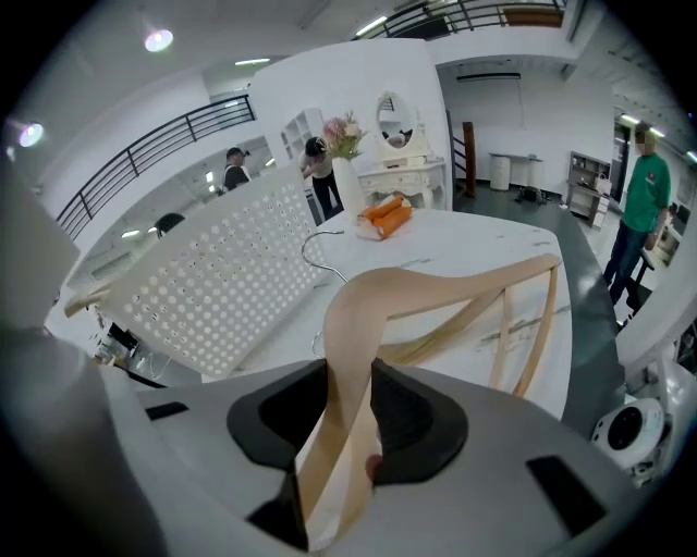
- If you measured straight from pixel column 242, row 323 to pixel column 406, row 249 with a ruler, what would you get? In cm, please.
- 33.0 cm
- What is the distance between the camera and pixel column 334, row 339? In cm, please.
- 11.0 cm
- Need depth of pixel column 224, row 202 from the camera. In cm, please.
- 15.9 cm
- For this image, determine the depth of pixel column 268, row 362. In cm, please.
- 22.2 cm
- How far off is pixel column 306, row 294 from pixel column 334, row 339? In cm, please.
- 21.4 cm
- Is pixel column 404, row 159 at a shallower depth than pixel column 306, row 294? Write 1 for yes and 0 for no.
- 0
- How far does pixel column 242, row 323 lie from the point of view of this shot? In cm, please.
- 22.0 cm
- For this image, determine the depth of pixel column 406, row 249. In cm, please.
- 33.2 cm
